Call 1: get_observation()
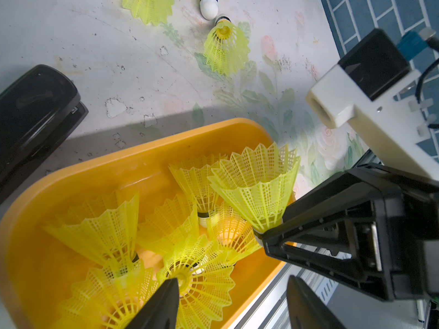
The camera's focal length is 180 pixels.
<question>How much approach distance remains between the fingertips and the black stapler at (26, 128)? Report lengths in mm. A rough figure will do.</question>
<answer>69</answer>
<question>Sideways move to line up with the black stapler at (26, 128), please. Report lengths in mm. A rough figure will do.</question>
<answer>146 to the left</answer>
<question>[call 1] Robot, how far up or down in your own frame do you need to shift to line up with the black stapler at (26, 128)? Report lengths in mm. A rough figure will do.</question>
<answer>57 up</answer>
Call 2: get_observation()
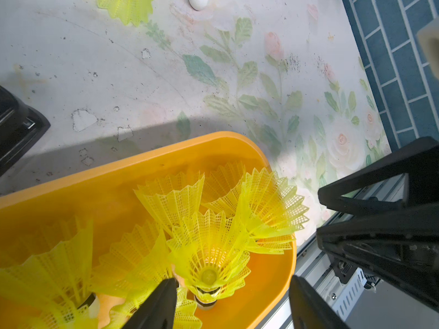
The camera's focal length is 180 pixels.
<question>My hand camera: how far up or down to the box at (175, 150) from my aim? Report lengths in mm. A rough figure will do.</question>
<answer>38 up</answer>
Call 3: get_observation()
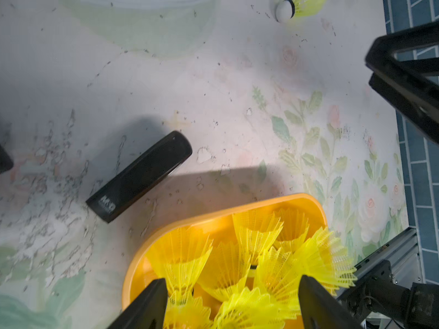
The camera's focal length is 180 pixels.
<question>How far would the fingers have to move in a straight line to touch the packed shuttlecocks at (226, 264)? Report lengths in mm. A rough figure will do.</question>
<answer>145</answer>
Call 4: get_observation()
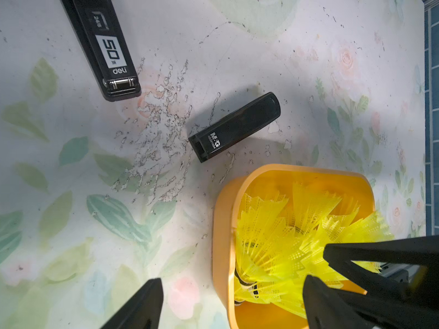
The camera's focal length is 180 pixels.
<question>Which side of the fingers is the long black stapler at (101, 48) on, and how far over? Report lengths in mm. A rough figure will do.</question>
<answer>97 to the left</answer>
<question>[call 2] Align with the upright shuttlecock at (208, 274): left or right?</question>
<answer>left</answer>
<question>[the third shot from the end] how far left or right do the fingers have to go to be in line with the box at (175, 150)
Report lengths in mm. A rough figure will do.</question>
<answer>46 to the left</answer>
